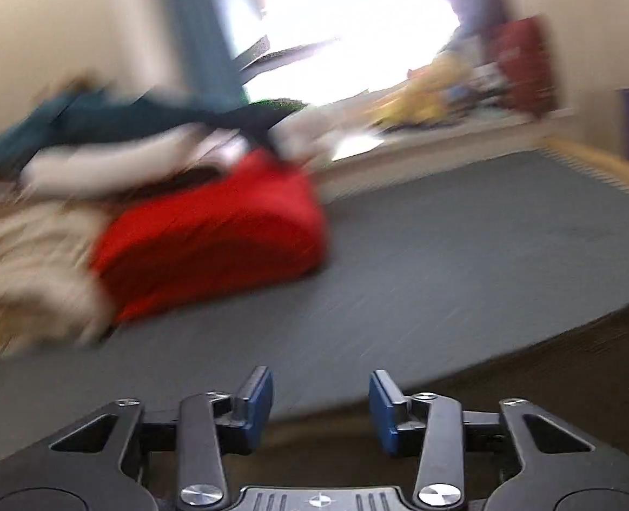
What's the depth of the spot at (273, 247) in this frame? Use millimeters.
859 mm
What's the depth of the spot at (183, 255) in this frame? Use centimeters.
86.3 cm
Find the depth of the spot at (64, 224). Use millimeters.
909 mm
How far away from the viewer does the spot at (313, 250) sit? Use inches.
35.1 in
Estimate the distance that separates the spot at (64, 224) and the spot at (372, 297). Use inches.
31.1 in
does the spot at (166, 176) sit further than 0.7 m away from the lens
yep
